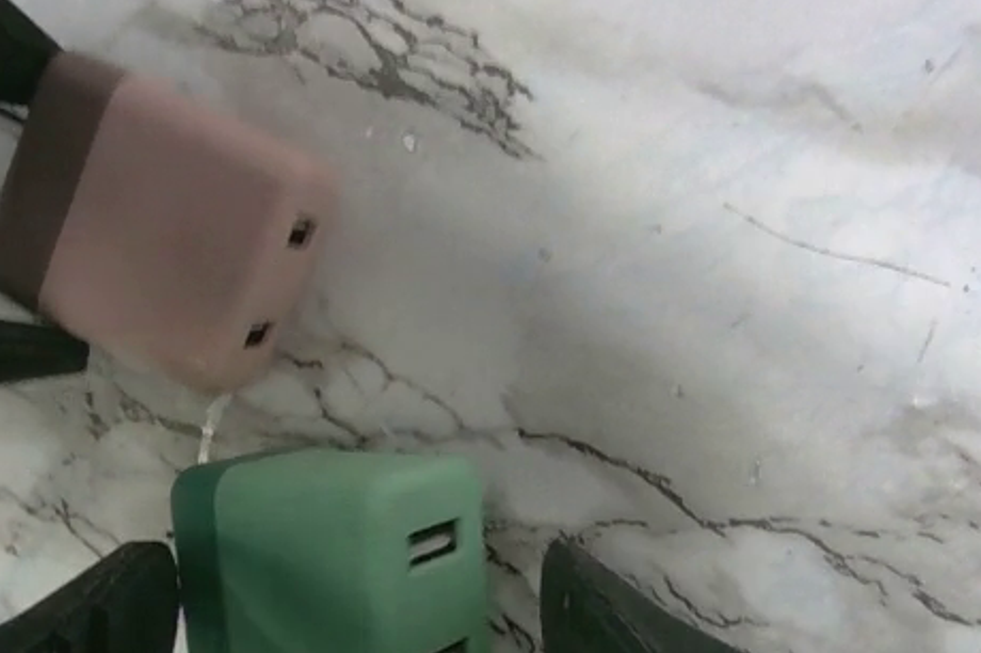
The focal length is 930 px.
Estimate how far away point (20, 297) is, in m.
0.147
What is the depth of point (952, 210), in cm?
13.9
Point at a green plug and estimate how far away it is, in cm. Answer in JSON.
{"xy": [331, 553], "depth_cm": 12.8}
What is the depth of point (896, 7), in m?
0.137
